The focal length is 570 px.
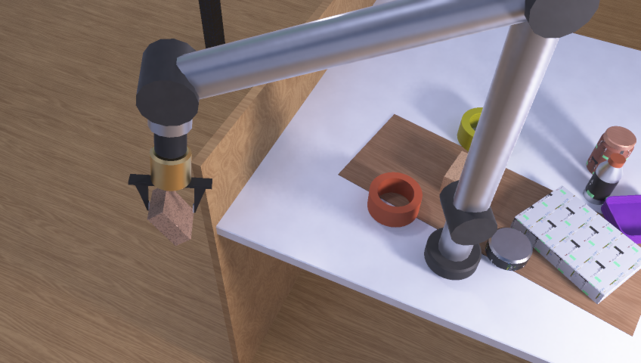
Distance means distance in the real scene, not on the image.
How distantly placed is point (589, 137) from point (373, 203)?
0.593 meters

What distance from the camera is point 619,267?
109.2cm

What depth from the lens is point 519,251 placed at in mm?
1107

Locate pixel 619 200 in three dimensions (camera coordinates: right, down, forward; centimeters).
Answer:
(63.9, 4.1, 122.5)

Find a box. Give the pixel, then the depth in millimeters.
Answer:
(171, 215), 908 millimeters

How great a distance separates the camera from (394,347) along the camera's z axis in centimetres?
183.6

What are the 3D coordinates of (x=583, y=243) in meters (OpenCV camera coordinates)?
(0.515, 0.122, 1.125)

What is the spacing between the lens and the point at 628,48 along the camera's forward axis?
1.603 meters

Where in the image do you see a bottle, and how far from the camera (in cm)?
[605,179], 118.0 cm

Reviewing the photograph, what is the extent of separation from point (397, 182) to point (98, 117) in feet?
5.613

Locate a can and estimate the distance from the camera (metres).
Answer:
[509,249], 1.110 metres

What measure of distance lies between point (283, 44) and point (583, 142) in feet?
3.048

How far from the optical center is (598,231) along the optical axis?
1146mm

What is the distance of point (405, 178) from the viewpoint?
120.3cm

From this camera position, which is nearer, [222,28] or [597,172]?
[597,172]

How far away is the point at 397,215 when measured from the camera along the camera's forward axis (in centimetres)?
114.7

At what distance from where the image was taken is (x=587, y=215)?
1.171 m

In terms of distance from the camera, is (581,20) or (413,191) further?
(413,191)

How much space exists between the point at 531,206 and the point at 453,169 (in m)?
0.175

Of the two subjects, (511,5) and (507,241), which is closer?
(511,5)
